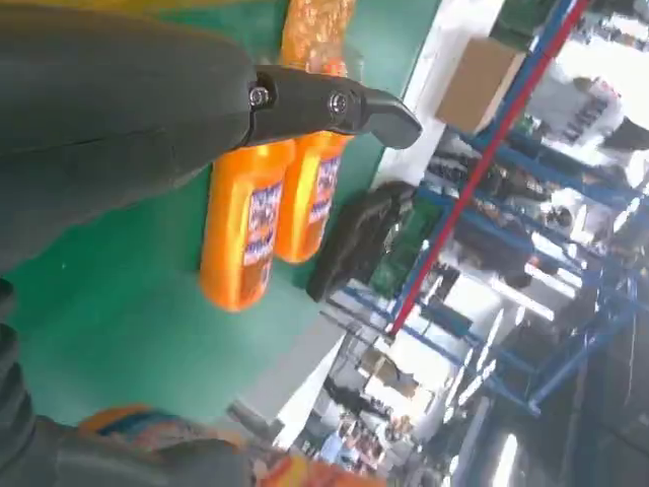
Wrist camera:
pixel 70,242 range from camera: 31 cm
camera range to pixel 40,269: 30 cm
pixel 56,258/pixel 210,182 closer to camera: pixel 56,258
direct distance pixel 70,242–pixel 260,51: 24 cm
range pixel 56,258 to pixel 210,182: 17 cm
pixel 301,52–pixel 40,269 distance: 32 cm
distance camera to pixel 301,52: 45 cm
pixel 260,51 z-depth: 41 cm
